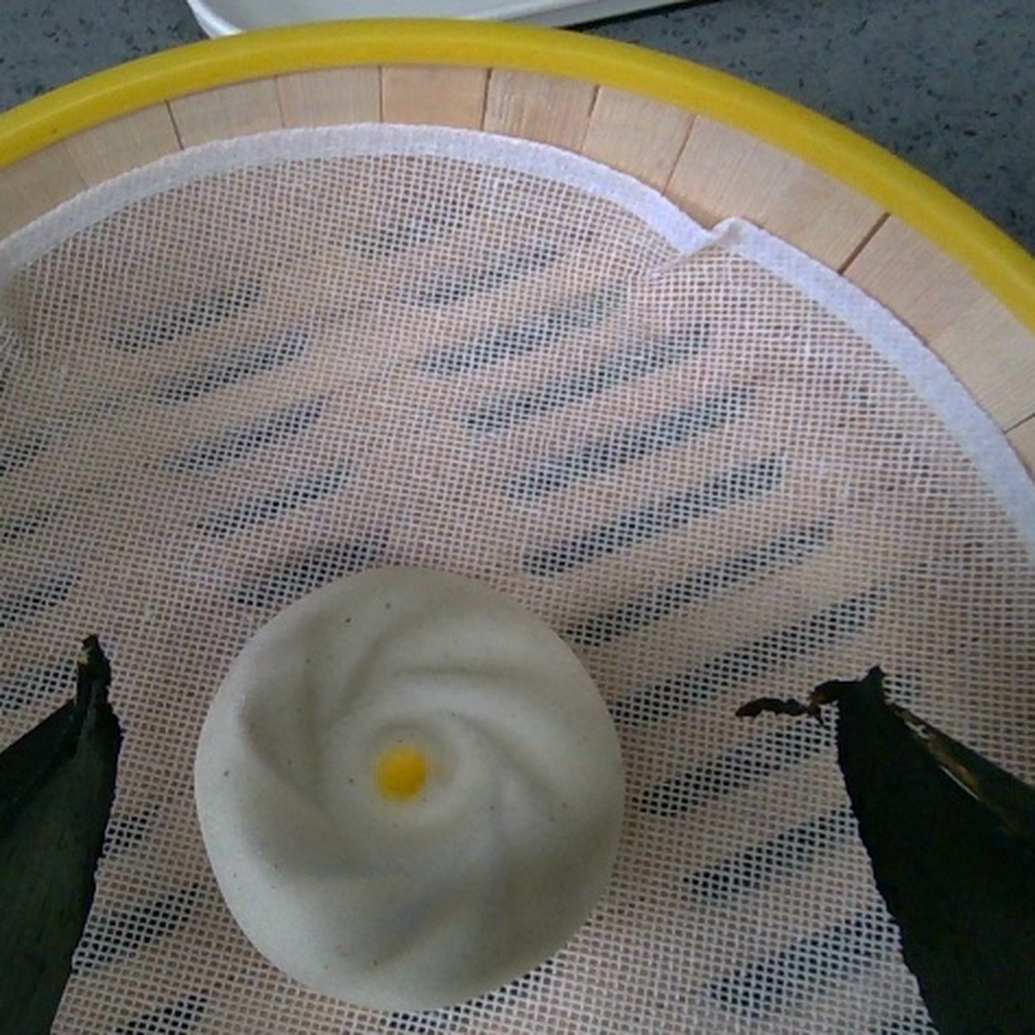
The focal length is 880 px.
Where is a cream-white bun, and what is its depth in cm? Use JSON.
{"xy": [413, 774], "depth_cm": 9.6}
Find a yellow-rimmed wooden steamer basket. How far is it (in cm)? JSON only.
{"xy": [688, 525], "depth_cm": 14.3}
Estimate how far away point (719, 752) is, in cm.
13.1
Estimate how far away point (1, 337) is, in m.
0.144
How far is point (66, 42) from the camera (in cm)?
21.8
